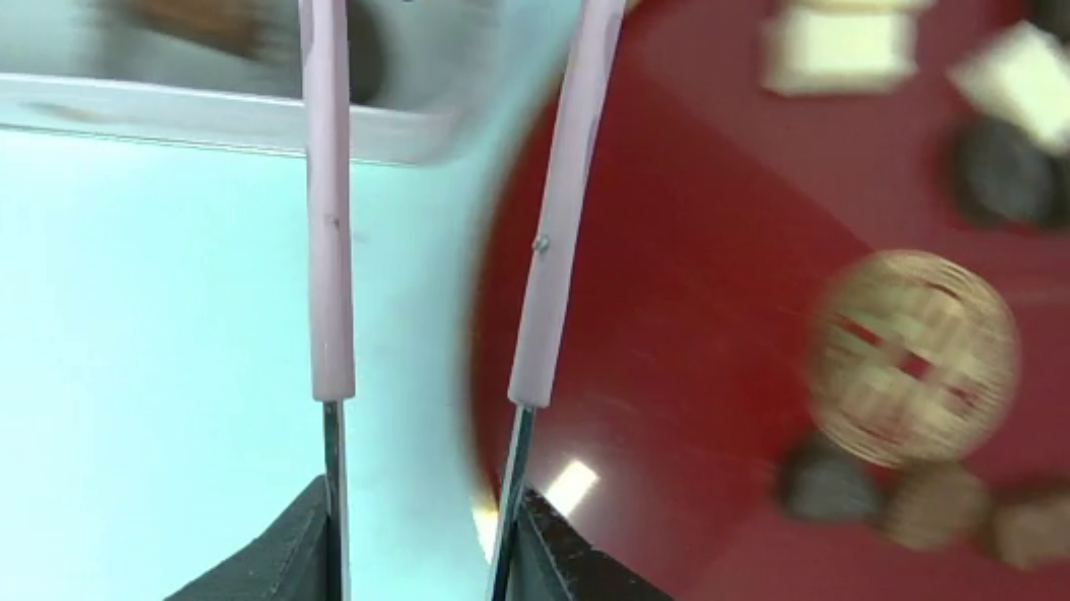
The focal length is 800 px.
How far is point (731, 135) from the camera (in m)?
0.255
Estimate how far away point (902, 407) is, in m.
0.262
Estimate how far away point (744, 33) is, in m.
0.250
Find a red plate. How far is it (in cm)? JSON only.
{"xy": [733, 195], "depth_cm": 25.6}
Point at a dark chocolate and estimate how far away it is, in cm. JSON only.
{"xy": [1004, 179], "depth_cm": 24.2}
